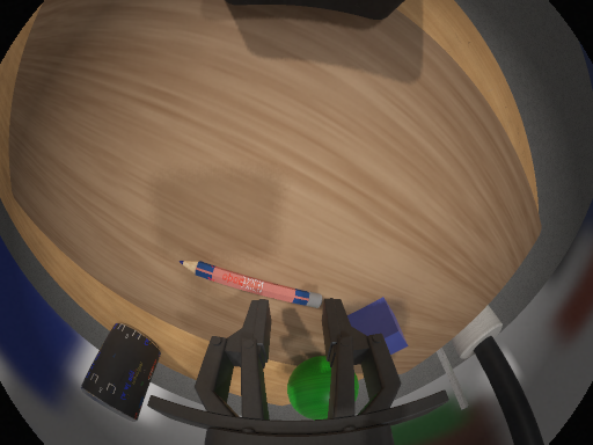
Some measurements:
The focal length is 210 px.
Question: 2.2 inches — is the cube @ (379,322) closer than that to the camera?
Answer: No

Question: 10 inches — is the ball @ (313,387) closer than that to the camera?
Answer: Yes

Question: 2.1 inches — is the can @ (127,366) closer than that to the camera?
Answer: No

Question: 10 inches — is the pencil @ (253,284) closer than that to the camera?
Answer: Yes

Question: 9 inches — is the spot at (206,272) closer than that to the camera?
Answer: Yes

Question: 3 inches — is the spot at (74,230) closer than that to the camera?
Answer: No

